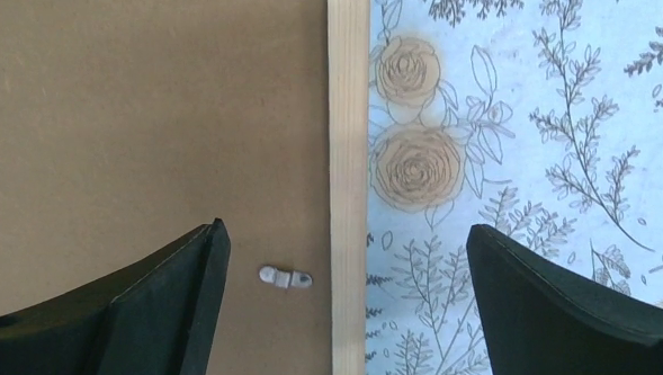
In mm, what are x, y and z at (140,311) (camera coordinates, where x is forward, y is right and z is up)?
(91, -35, -23)

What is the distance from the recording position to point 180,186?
20.6cm

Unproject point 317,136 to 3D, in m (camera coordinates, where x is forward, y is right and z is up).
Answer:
(0.193, -0.005, 0.020)

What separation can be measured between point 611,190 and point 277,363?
0.172 meters

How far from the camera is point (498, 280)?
0.118 metres

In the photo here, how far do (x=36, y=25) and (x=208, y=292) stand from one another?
13.2 centimetres

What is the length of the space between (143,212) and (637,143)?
0.211m

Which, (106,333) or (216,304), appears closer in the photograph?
(106,333)

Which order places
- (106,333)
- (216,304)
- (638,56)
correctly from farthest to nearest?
1. (638,56)
2. (216,304)
3. (106,333)

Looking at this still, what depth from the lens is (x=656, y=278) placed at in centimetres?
21.6

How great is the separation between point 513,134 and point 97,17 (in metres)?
0.169

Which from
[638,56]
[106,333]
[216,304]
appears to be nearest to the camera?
[106,333]

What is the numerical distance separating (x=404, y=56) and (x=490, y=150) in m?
0.053

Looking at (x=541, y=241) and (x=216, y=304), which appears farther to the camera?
(x=541, y=241)

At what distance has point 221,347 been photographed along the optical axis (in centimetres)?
23.6

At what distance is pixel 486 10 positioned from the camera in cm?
17.9

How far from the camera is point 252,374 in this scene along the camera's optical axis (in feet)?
0.789

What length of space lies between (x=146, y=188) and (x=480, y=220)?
0.473 ft

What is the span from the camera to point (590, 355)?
72 mm

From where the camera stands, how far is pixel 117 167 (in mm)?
205

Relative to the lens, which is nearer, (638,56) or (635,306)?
(635,306)

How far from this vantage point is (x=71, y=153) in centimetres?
20.4

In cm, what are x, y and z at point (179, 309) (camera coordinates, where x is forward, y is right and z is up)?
(11.0, -3.4, -2.7)
